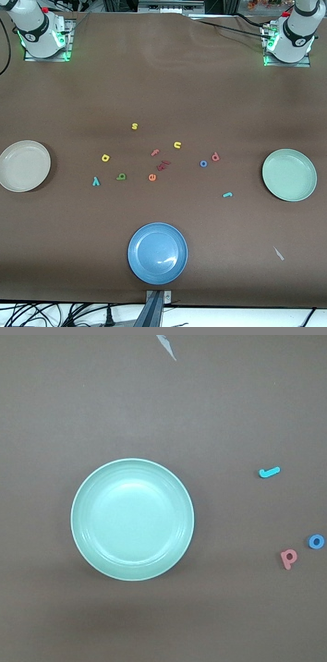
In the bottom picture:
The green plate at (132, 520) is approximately 7.8 inches in width.
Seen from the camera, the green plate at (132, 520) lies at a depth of 23.4 inches.
